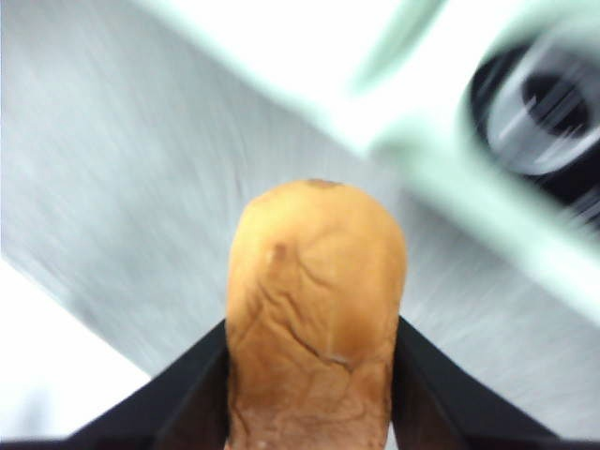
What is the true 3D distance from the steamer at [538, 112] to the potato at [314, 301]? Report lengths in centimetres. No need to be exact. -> I'd say 9 cm.
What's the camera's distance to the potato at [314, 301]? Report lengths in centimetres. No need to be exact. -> Somewhere near 9 cm.
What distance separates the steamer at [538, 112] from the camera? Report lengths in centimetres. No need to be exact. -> Estimated at 13 cm.
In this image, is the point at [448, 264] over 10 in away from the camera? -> no
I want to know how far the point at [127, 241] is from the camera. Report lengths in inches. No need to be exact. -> Its depth is about 11 in.
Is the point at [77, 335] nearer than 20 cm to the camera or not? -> no
